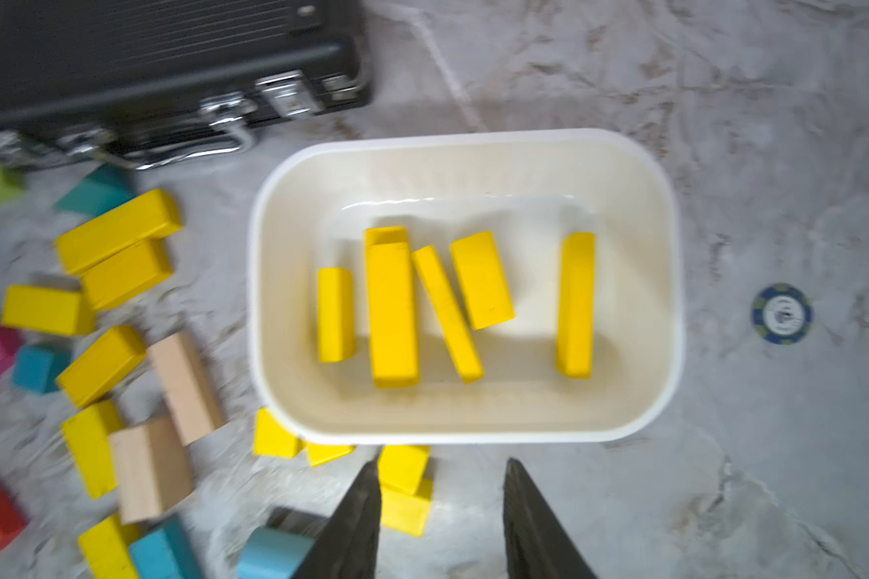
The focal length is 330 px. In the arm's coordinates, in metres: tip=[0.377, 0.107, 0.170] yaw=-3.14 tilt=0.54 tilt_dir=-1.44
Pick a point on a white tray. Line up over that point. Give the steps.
White tray: at (463, 429)
Going straight down, the gripper lands at: (460, 380)
Error right in the picture ≈ 0.004 m
Error up in the picture ≈ -0.016 m
Picture right, in the arm's axes = (cos(yaw), sin(yaw)) = (cos(-3.14), sin(-3.14)) = (-1.000, -0.002)
Picture up, in the arm's axes = (-sin(yaw), cos(yaw)) = (0.002, -1.000)
Move = error right * picture right + error up * picture up = 0.004 * (-1.000, -0.002) + (-0.016) * (0.002, -1.000) = (-0.004, 0.016) m
Goal = tip + move = (0.377, 0.107) + (-0.004, 0.016) = (0.373, 0.123) m
Distance to move = sqrt((-0.004)^2 + 0.016^2) = 0.016 m
Already lined up (within 0.02 m)? 0.016 < 0.02, so yes
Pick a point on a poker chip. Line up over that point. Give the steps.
Poker chip: at (782, 314)
Going straight down, the gripper lands at: (460, 380)
Error right in the picture ≈ 0.231 m
Error up in the picture ≈ 0.048 m
Picture right, in the arm's axes = (cos(yaw), sin(yaw)) = (cos(-3.14), sin(-3.14)) = (-1.000, -0.002)
Picture up, in the arm's axes = (-sin(yaw), cos(yaw)) = (0.002, -1.000)
Move = error right * picture right + error up * picture up = 0.231 * (-1.000, -0.002) + 0.048 * (0.002, -1.000) = (-0.231, -0.048) m
Goal = tip + move = (0.377, 0.107) + (-0.231, -0.048) = (0.146, 0.059) m
Distance to move = sqrt((-0.231)^2 + (-0.048)^2) = 0.236 m
Already lined up (within 0.02 m)? 0.236 >= 0.02, so no
